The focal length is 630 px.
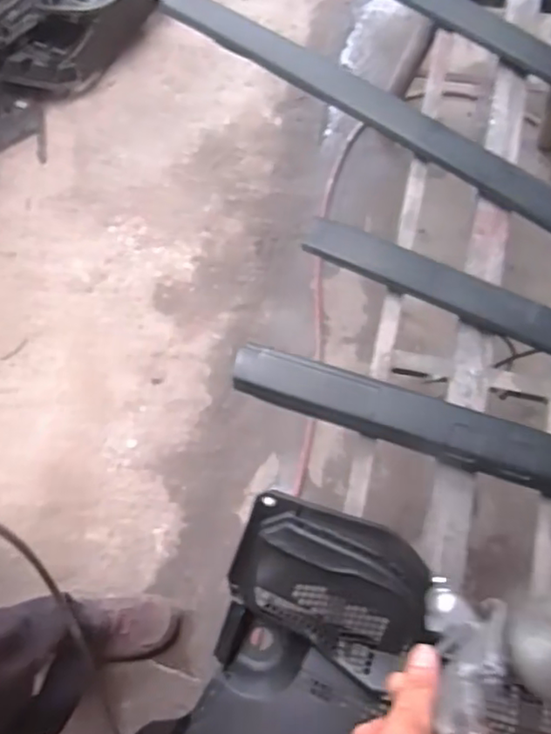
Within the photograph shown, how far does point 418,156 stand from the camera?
0.947m

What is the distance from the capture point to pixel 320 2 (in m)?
1.651

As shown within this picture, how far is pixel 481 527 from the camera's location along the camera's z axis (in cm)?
124.7

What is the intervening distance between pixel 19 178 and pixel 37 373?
463 mm

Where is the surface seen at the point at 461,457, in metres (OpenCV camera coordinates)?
(0.235, 0.113, 0.780)

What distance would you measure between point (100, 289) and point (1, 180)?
345mm

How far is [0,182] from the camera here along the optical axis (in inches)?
56.68

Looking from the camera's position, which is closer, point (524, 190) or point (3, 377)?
point (524, 190)

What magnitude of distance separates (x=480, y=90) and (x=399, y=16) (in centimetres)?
31.6

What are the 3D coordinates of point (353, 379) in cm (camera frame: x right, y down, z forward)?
(10.2, 1.6, 81.3)

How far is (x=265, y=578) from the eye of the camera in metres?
0.726

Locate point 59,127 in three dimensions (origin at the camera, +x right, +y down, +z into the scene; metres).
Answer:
(-0.495, -0.553, 1.483)

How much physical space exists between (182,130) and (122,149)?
5.81 inches

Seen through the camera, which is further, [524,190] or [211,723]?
[524,190]

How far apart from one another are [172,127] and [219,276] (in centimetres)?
40.2

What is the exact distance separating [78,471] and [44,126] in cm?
80.5

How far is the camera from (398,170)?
146.7 cm

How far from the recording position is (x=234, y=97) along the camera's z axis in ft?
5.079

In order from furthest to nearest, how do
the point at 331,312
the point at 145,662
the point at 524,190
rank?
the point at 331,312
the point at 145,662
the point at 524,190

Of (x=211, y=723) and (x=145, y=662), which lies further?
(x=145, y=662)

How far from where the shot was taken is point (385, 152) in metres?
1.471

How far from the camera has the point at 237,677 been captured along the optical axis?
746 mm

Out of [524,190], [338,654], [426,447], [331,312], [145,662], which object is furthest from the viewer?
[331,312]
